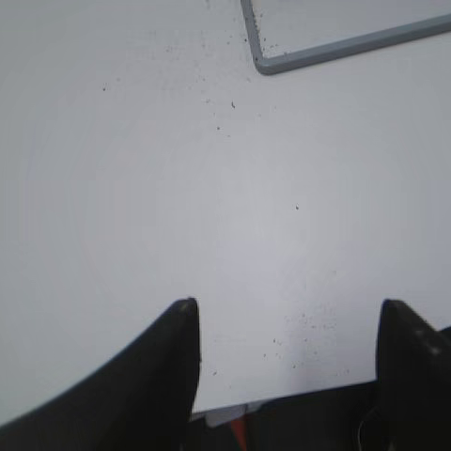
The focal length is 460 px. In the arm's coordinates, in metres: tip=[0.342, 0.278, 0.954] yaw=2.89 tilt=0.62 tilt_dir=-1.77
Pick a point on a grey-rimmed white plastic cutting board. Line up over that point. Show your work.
Grey-rimmed white plastic cutting board: at (293, 33)
Where the gripper would land: (293, 335)
Error right in the image: about -0.001 m
Error up in the image: about 0.228 m
Image right, in the arm's axes = (cos(yaw), sin(yaw)) = (cos(2.89), sin(2.89)) = (-0.969, 0.249)
Image up, in the arm's axes = (-sin(yaw), cos(yaw)) = (-0.249, -0.969)
Move = error right * image right + error up * image up = -0.001 * (-0.969, 0.249) + 0.228 * (-0.249, -0.969) = (-0.056, -0.221) m
Target = tip + move = (0.342, 0.278) + (-0.056, -0.221) = (0.286, 0.057) m
Distance to move = sqrt((-0.056)^2 + (-0.221)^2) = 0.228 m
Already lined up (within 0.02 m)? 0.228 >= 0.02, so no
